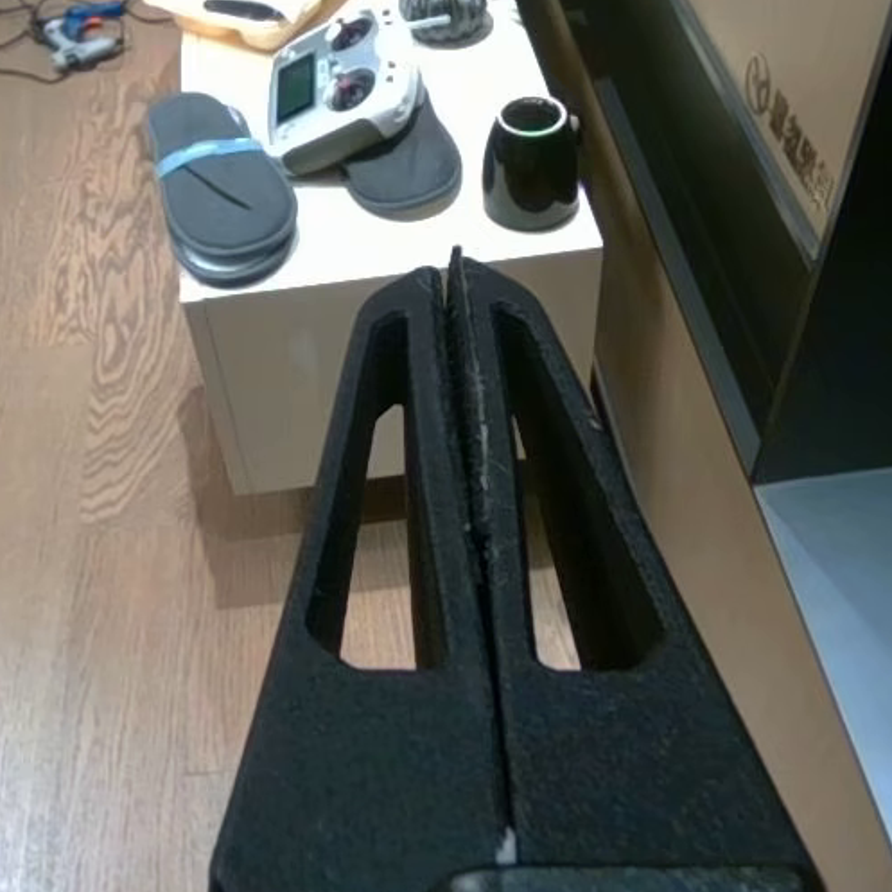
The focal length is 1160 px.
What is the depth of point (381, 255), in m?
1.041
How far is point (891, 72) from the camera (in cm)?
62.1
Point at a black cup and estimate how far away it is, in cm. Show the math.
Pixel: (530, 146)
Edge pixels: (531, 97), (531, 230)
Apparent span = 230 − 97 = 133 px
Real span ≈ 11.8 cm
Distance from the camera = focal length × real span ÷ apparent span = 1160 × 11.8 ÷ 133 = 102.9 cm
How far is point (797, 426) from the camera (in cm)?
83.1
